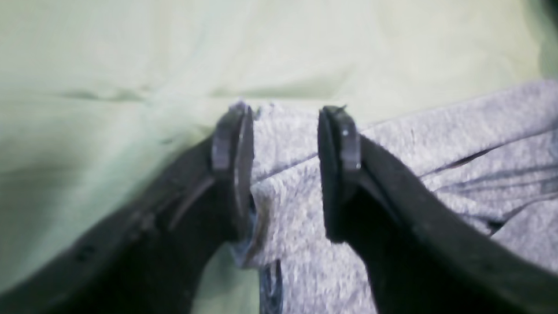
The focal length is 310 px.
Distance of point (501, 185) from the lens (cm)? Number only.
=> 26.2
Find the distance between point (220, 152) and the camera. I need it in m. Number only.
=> 0.086
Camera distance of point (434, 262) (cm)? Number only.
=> 5.7
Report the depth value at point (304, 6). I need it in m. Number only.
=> 0.234
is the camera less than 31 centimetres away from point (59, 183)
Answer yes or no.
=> yes
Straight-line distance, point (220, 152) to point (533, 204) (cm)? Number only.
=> 30.6
